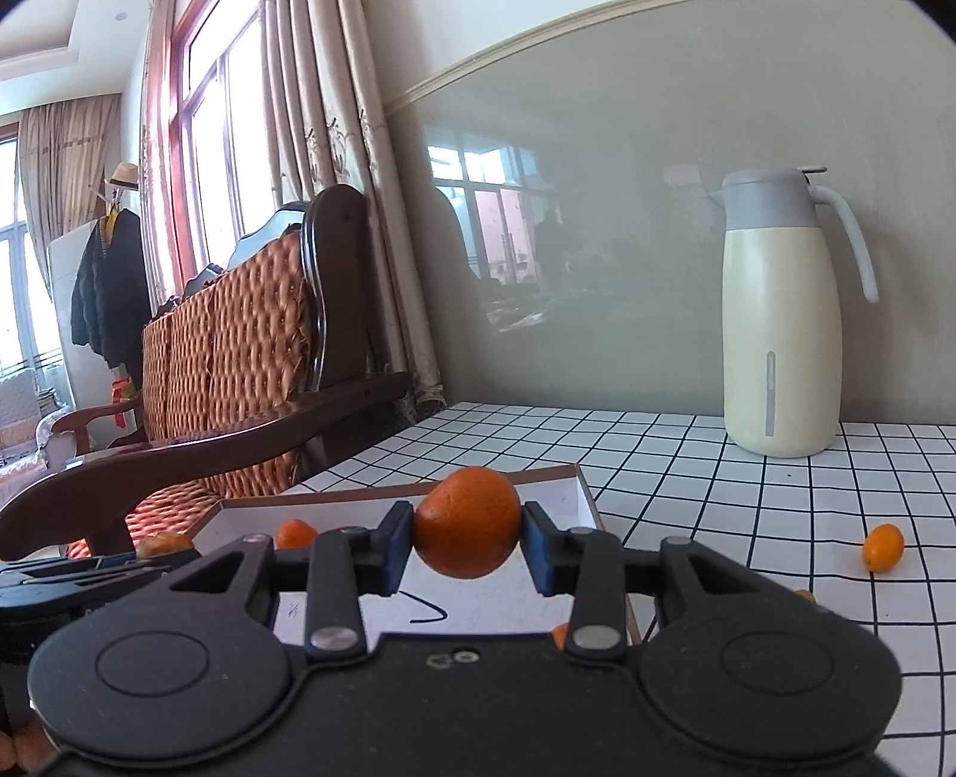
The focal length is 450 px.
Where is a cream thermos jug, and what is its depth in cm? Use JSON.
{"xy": [781, 303], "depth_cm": 31.5}
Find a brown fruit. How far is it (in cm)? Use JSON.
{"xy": [164, 543], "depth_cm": 19.1}
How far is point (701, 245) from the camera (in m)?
0.462
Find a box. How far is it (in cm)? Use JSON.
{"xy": [499, 602], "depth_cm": 26.7}
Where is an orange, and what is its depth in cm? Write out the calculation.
Location: (466, 529)
Edge pixels: (428, 565), (510, 483)
Apparent size = sqrt((510 - 428)^2 + (565 - 483)^2) = 116 px
Physical size: about 3.4 cm
Depth = focal length * physical size / apparent size = 450 * 3.4 / 116 = 13.2 cm
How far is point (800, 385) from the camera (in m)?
0.321
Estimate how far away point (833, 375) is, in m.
0.317
